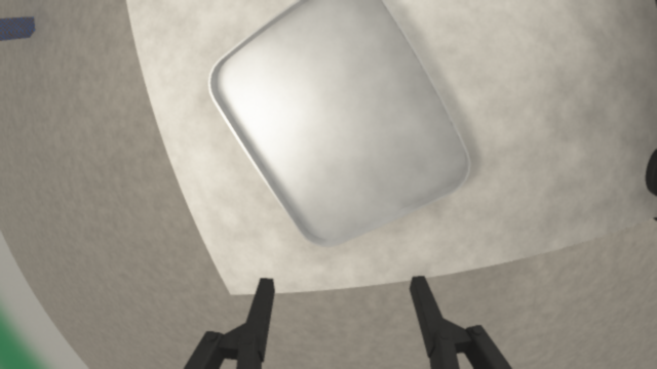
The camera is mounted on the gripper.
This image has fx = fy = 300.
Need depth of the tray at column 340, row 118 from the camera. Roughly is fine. 15 in
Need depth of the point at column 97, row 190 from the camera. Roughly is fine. 55 in
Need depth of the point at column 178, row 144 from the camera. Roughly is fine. 18 in
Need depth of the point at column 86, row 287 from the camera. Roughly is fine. 73 in
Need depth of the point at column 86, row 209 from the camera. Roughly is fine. 58 in
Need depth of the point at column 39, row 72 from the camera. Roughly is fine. 47 in
